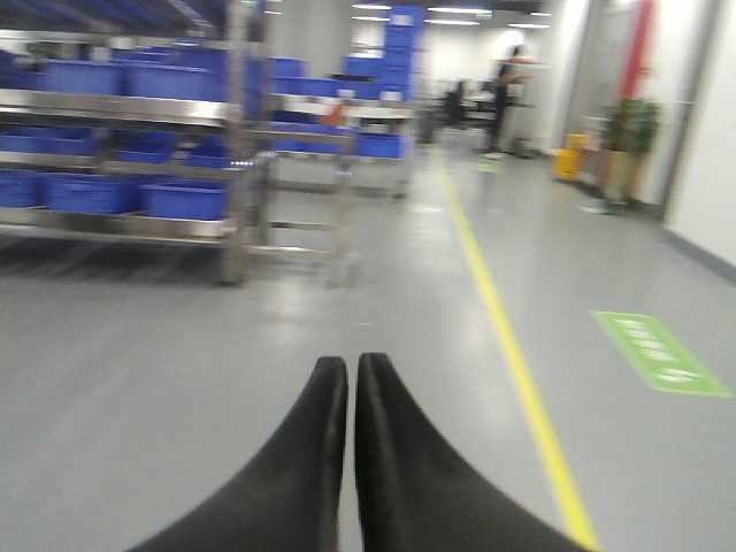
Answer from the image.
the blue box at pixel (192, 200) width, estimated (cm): 20
